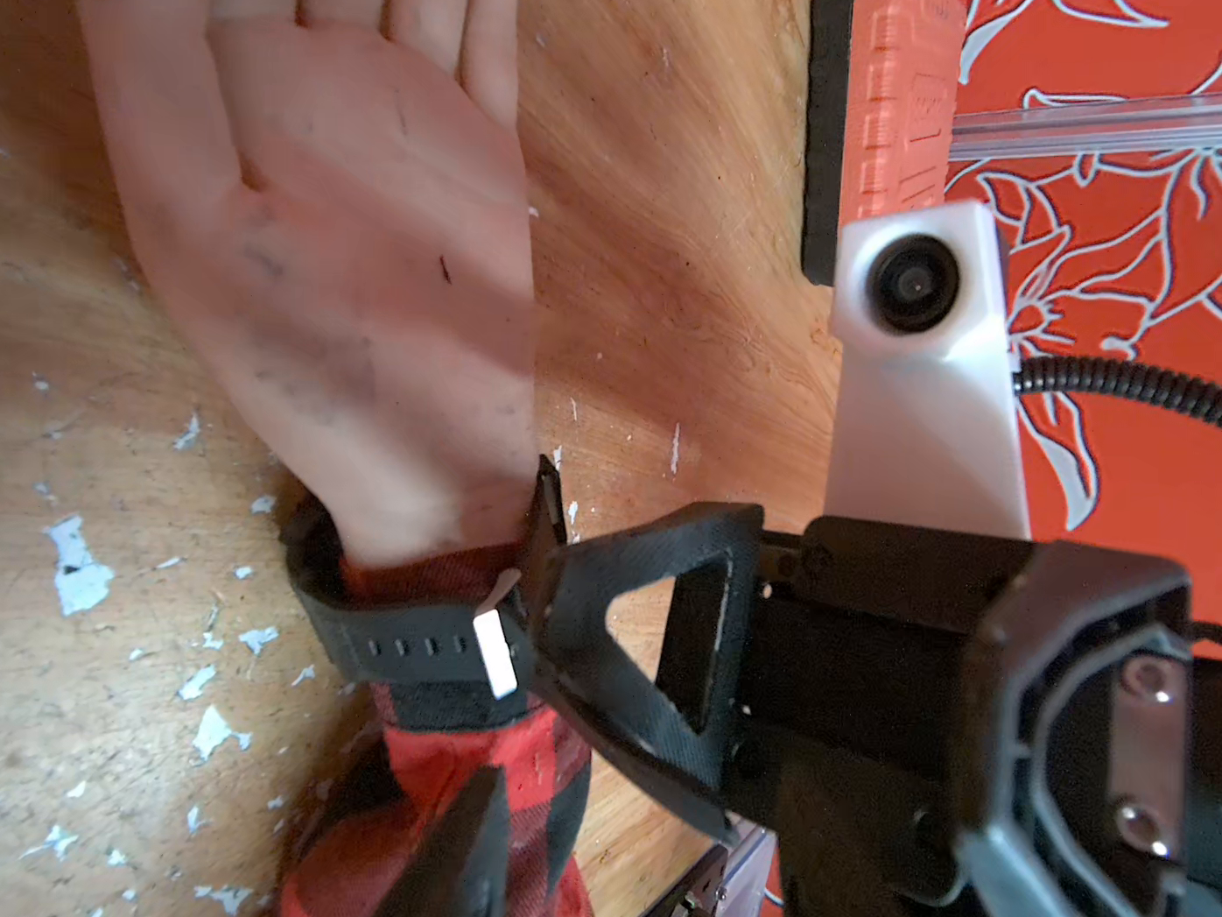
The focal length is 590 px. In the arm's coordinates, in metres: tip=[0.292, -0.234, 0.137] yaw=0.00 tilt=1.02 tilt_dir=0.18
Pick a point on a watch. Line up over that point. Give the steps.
Watch: at (415, 651)
Where the gripper would land: (356, 641)
Offset right in the picture ≈ 0.007 m
Offset up in the picture ≈ -0.002 m
Picture right, in the arm's axes = (cos(yaw), sin(yaw)) = (cos(0.00), sin(0.00)) = (1.000, 0.000)
Picture up, in the arm's axes = (-sin(yaw), cos(yaw)) = (0.000, 1.000)
Move = offset right · picture right + offset up · picture up = 0.007 · (1.000, 0.000) + (-0.002) · (0.000, 1.000) = (0.007, -0.002) m
New position = tip + move = (0.292, -0.234) + (0.007, -0.002) = (0.299, -0.236) m
Length of the move = √(0.007² + (-0.002)²) = 0.007 m
Lined up before moving (within 0.02 m)? 0.007 < 0.02, so yes
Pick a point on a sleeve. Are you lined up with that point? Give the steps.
Sleeve: at (423, 759)
Where the gripper would land: (356, 641)
Offset right in the picture ≈ 0.011 m
Offset up in the picture ≈ -0.038 m
Picture right, in the arm's axes = (cos(yaw), sin(yaw)) = (cos(0.00), sin(0.00)) = (1.000, 0.000)
Picture up, in the arm's axes = (-sin(yaw), cos(yaw)) = (0.000, 1.000)
Move = offset right · picture right + offset up · picture up = 0.011 · (1.000, 0.000) + (-0.038) · (0.000, 1.000) = (0.011, -0.038) m
New position = tip + move = (0.292, -0.234) + (0.011, -0.038) = (0.303, -0.272) m
Length of the move = √(0.011² + (-0.038)²) = 0.040 m
Lined up (within 0.02 m)? 0.040 ≥ 0.02, so no
